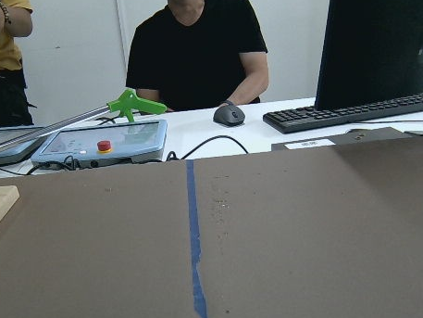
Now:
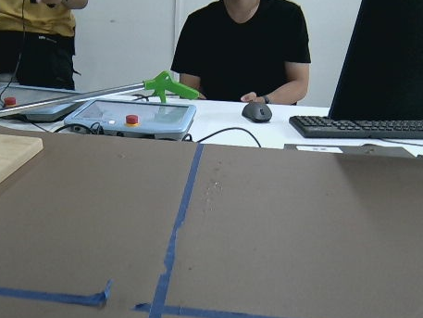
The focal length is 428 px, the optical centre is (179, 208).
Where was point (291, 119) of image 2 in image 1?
[264, 116]
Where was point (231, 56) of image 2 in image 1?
[189, 63]
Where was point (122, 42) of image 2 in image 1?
[72, 67]
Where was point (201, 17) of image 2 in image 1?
[149, 28]
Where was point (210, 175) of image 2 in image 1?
[211, 194]
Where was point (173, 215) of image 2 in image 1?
[187, 248]
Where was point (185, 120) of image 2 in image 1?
[159, 136]
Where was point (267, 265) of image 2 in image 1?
[311, 290]
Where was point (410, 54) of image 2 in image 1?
[388, 31]
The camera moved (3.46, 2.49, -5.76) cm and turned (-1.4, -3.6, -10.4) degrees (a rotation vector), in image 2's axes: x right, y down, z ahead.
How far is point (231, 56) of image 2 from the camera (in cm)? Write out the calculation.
Same point in image 1: (189, 63)
Lens distortion: small
Corrected for the turn = (189, 63) rotated by (1.4, 3.6, 10.4) degrees = (243, 57)
Shift in x = 243 - 231 = 12 px
Pixels from centre = 243 - 179 = 64 px
Depth = (focal length × move right - pixels from centre × move ahead) / shift = (428 × 3.46 - 64 × (-5.76)) / 12 = (1480.88 - (-368.64)) / 12 = 1849.52 / 12 = 154.1 cm
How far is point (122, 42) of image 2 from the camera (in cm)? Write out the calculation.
Same point in image 1: (72, 67)
Lens distortion: small
Corrected for the turn = (72, 67) rotated by (1.4, 3.6, 10.4) degrees = (127, 42)
Shift in x = 127 - 122 = 5 px, too small to triangulate
Depth ≈ 249.0 cm
